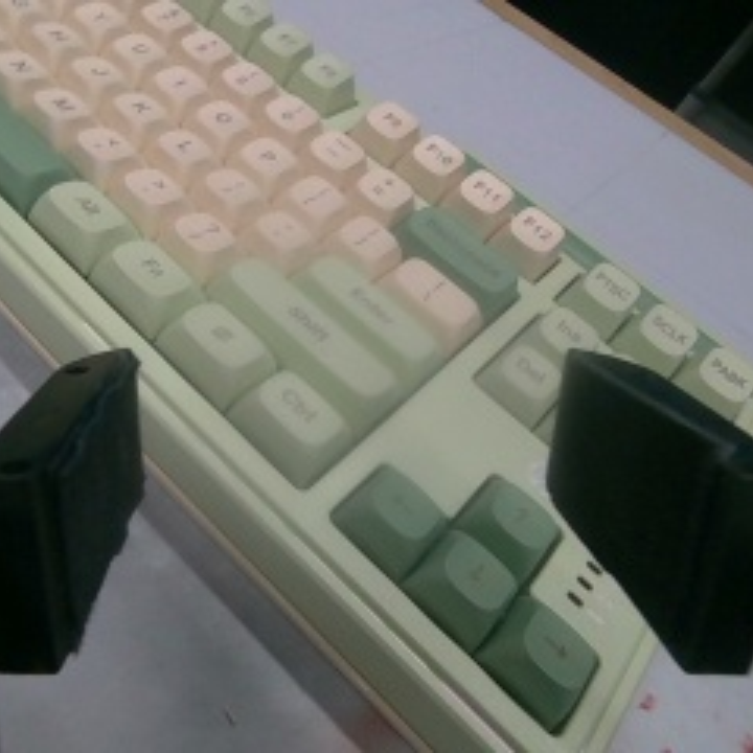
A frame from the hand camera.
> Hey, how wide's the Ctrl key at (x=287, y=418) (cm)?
The real-world width of the Ctrl key at (x=287, y=418) is close to 2.1 cm.
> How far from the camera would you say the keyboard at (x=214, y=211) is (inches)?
The depth of the keyboard at (x=214, y=211) is 7.0 in.
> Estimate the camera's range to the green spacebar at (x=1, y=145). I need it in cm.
From where the picture was taken, the green spacebar at (x=1, y=145) is about 16.5 cm away.
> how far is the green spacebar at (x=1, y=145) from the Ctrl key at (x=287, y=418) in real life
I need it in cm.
The green spacebar at (x=1, y=145) lies at a distance from the Ctrl key at (x=287, y=418) of about 9.9 cm.
